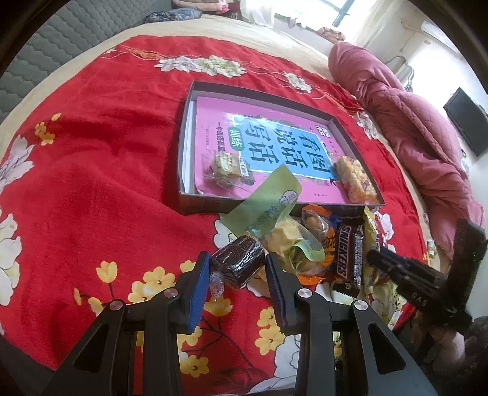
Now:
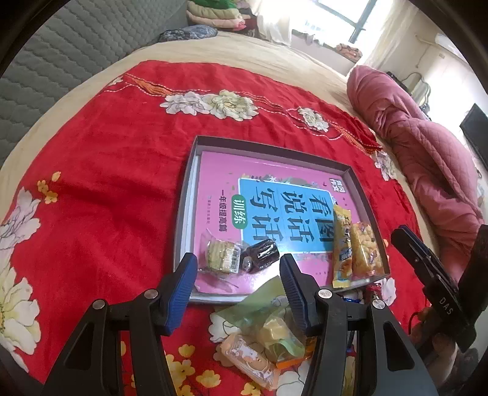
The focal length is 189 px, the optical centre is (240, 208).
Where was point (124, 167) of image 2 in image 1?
[126, 104]
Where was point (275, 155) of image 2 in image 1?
[264, 101]
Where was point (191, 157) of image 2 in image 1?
[189, 97]
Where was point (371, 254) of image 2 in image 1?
[364, 182]
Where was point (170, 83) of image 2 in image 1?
[162, 50]
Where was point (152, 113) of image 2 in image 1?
[148, 70]
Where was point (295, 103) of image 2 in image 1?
[279, 69]
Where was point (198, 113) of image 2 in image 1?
[191, 71]
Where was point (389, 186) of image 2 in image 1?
[372, 143]
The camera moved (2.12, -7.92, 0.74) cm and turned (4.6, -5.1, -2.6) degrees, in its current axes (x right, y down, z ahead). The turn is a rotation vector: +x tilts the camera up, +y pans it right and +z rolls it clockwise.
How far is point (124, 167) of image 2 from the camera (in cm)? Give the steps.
Match in image 1: (126, 104)
Lens distortion: too large to triangulate
Depth by eye ≈ 21.3 cm
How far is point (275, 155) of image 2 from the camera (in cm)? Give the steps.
Match in image 1: (264, 101)
Lens distortion: too large to triangulate
Depth by eye ≈ 30.1 cm
